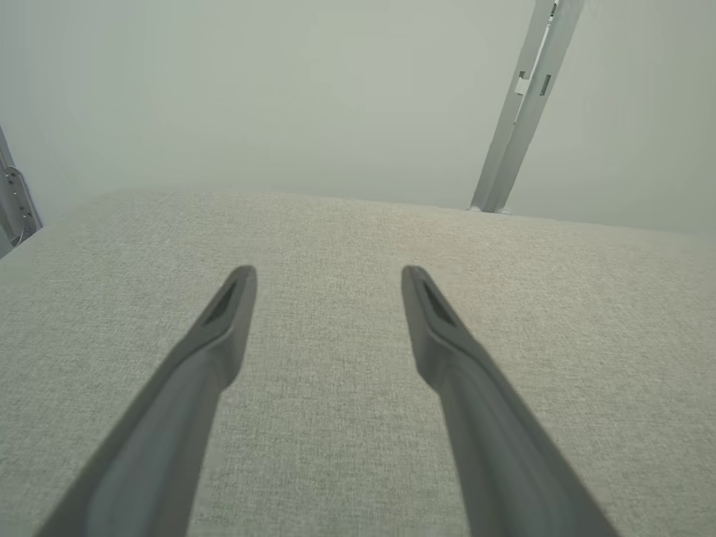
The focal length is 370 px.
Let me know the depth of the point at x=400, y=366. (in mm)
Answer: 242
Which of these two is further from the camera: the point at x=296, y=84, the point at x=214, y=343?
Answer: point at x=296, y=84
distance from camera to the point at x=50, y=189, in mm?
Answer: 710
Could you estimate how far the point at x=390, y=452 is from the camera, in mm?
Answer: 199
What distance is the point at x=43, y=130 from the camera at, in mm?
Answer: 636
